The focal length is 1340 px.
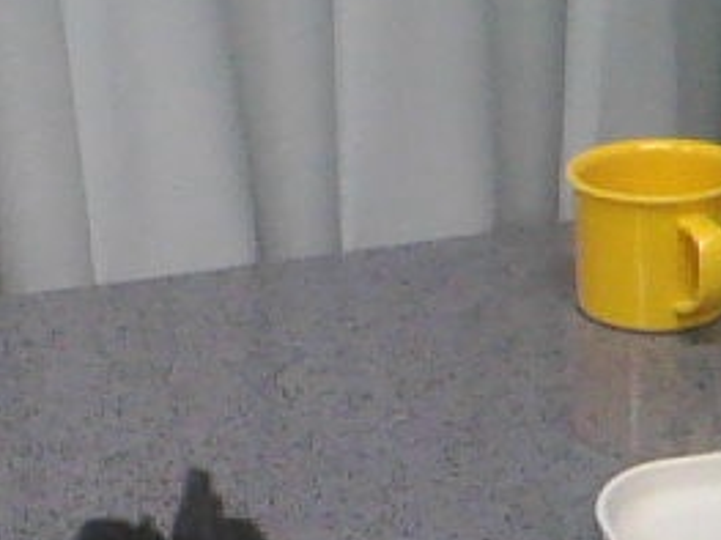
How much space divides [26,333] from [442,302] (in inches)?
8.25

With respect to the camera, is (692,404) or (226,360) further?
(226,360)

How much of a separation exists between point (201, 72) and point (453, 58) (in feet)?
0.433

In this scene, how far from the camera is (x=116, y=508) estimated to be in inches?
20.22

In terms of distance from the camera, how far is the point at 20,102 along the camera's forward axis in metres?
0.684

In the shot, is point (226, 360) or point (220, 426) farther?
point (226, 360)

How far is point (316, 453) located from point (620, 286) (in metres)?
0.169

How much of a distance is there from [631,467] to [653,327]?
0.116m

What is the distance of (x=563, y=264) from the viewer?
70.9cm

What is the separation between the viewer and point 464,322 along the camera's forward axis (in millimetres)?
651

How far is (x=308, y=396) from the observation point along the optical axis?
23.27 inches

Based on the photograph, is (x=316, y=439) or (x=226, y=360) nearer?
(x=316, y=439)

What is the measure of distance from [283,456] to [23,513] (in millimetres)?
108

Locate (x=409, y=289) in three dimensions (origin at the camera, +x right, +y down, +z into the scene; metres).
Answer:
(0.025, 0.010, 0.692)

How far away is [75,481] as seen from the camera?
0.535m

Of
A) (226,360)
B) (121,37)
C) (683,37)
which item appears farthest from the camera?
(683,37)

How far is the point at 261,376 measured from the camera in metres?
0.612

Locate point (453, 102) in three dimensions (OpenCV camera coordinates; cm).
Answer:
(4.8, -8.8, 72.5)

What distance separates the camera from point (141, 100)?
685 millimetres

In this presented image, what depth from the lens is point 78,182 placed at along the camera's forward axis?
706 millimetres

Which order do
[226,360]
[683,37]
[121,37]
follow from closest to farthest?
[226,360]
[121,37]
[683,37]

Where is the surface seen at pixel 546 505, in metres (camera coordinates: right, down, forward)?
(0.068, 0.087, 0.506)

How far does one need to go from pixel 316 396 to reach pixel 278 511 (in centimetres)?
9.0
